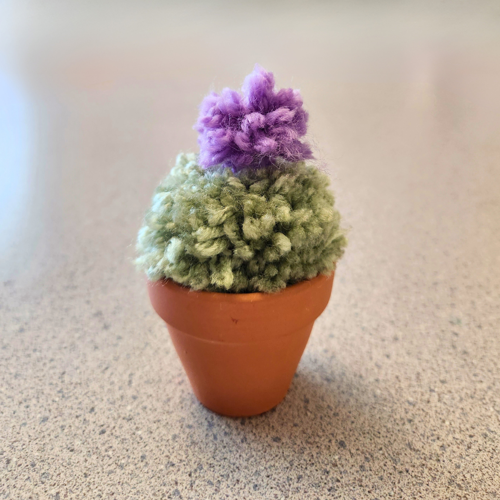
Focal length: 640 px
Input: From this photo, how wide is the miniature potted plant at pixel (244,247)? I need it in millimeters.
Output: ~49 millimeters
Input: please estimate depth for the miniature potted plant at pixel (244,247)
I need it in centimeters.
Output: ~15.0 centimeters
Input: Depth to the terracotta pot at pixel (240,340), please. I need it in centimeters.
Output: ~15.6 centimeters
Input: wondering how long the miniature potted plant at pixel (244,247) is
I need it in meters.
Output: ~0.084 meters
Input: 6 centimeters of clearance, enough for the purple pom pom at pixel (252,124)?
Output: yes
